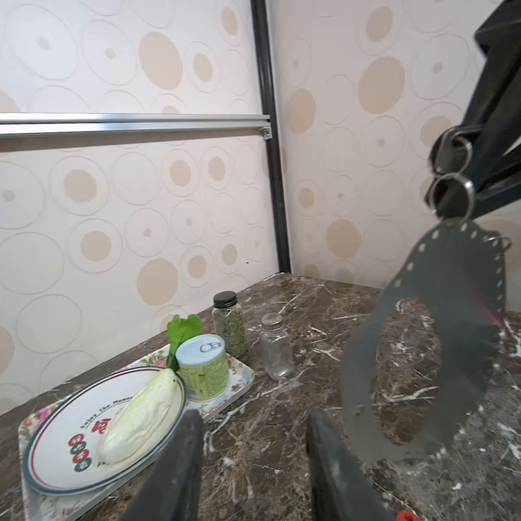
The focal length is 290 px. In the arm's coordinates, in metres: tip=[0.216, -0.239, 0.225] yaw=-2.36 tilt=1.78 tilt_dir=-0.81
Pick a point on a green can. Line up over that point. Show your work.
Green can: at (202, 357)
Where the gripper would land: below the image
Gap right in the image ≈ -0.087 m
Gap up in the image ≈ 0.302 m
Image right, in the arm's axes = (cos(yaw), sin(yaw)) = (cos(-2.36), sin(-2.36)) = (-0.710, -0.704)
Image up, in the arm's axes = (-sin(yaw), cos(yaw)) = (0.704, -0.710)
Move = gap right · image right + gap up · image up = -0.087 · (-0.710, -0.704) + 0.302 · (0.704, -0.710) = (0.274, -0.153) m
New position = tip + move = (0.216, -0.239) + (0.274, -0.153) = (0.490, -0.392) m
Length of the move = √(0.274² + (-0.153)²) = 0.314 m
Already lined up (within 0.02 m)? 0.314 ≥ 0.02, so no
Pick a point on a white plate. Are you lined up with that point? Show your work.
White plate: at (63, 467)
Where the gripper would land: below the image
Gap right in the image ≈ -0.248 m
Gap up in the image ≈ 0.201 m
Image right, in the arm's axes = (cos(yaw), sin(yaw)) = (cos(-2.36), sin(-2.36)) = (-0.710, -0.704)
Image up, in the arm's axes = (-sin(yaw), cos(yaw)) = (0.704, -0.710)
Move = gap right · image right + gap up · image up = -0.248 · (-0.710, -0.704) + 0.201 · (0.704, -0.710) = (0.318, 0.032) m
New position = tip + move = (0.216, -0.239) + (0.318, 0.032) = (0.534, -0.207) m
Length of the move = √(0.318² + 0.032²) = 0.320 m
Lined up (within 0.02 m)? 0.320 ≥ 0.02, so no
